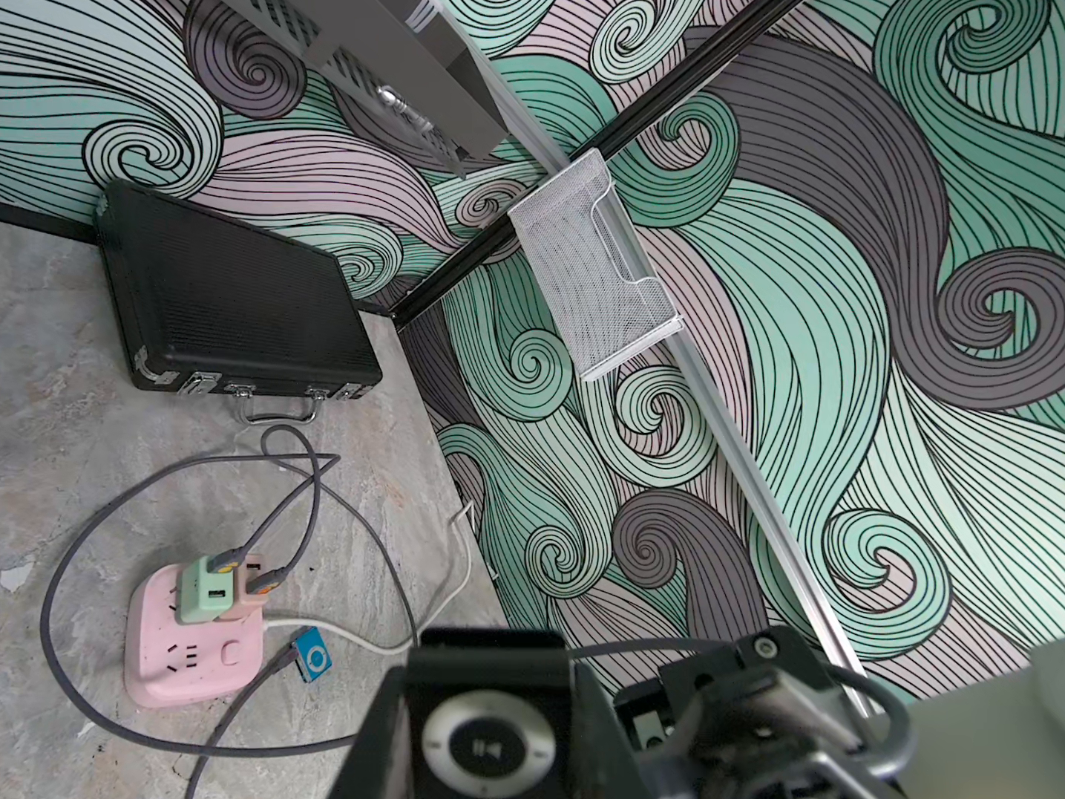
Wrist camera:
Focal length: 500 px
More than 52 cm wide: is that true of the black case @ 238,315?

no

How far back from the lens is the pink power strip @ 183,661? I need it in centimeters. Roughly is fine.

39 cm

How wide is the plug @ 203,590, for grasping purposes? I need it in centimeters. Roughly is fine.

4 cm

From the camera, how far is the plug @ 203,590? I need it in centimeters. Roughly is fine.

38 cm

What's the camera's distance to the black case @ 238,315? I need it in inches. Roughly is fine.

21 in

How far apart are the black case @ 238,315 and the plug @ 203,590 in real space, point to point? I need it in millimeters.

281 mm

